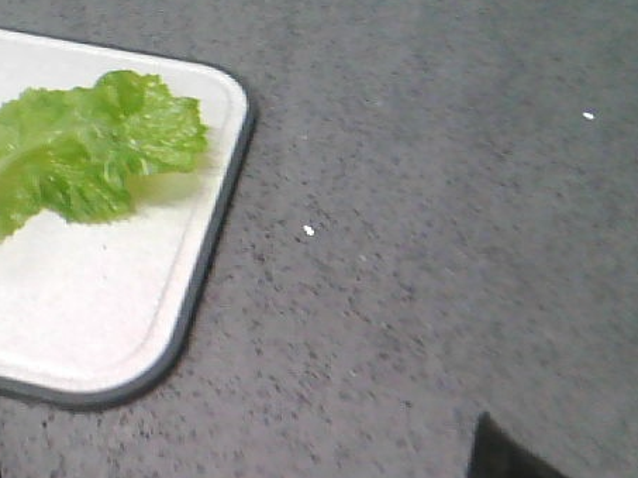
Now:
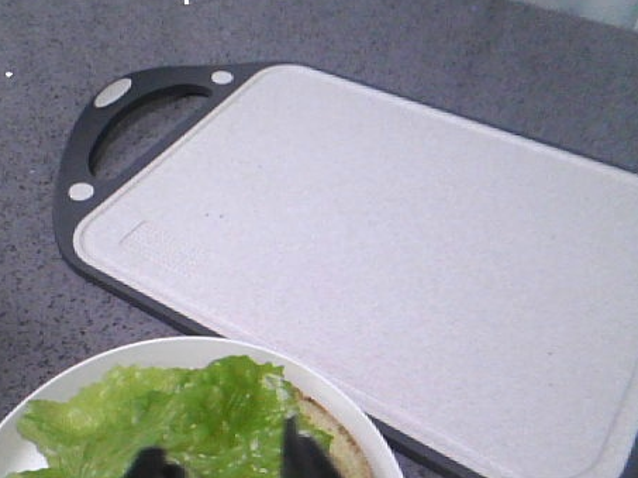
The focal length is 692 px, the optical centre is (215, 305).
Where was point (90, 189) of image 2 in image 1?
out of view
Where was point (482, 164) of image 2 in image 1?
[41, 75]
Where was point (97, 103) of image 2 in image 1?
out of view
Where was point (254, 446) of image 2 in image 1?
out of view
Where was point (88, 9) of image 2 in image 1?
out of view
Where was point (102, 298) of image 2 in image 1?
out of view
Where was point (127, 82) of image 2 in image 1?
out of view
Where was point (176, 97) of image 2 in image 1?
out of view
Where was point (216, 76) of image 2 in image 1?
out of view
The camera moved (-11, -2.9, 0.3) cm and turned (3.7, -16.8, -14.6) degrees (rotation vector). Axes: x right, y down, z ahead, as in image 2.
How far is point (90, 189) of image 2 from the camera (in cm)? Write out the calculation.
Same point in image 1: out of view, so can't triangulate
Depth ≈ 42.7 cm
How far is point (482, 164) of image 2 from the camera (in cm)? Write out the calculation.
Same point in image 1: (41, 75)
Lens distortion: small
With the camera's turn undone = (41, 75) rotated by (-3.7, 16.8, 14.6) degrees = (302, 117)
Parallax in x = 302 - 482 = -180 px
Pixels from centre = 302 - 215 = 87 px
Depth = (focal length · move right - pixels from centre · move ahead) / parallax = (692 · (-11) - 87 · 0.3) / (-180) = (-7612 - 26.1) / (-180) = -7638.1 / (-180) = 42.4 cm
